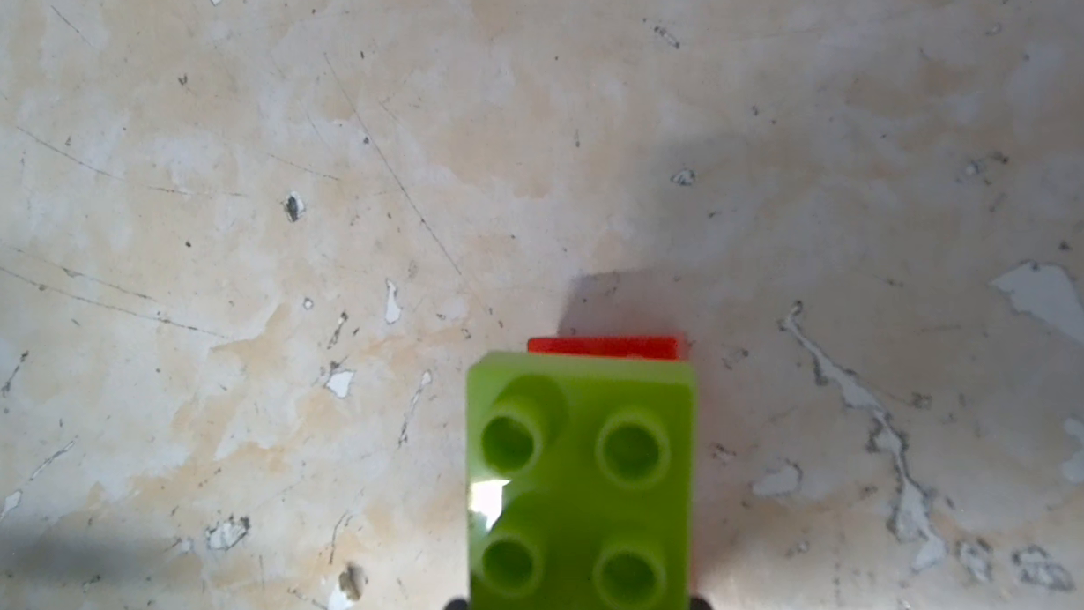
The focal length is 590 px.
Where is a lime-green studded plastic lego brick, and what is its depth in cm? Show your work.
Pixel: (577, 423)
Opposite edges: (470, 591), (686, 598)
Size in the image = √((686 − 470)² + (598 − 591)²) = 216 px
Physical size ≈ 2.8 cm
Depth = focal length × physical size ÷ size in the image = 590 × 2.8 ÷ 216 = 7.6 cm
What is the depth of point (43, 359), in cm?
17.9
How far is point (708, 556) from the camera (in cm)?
13.1
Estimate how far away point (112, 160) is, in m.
0.174
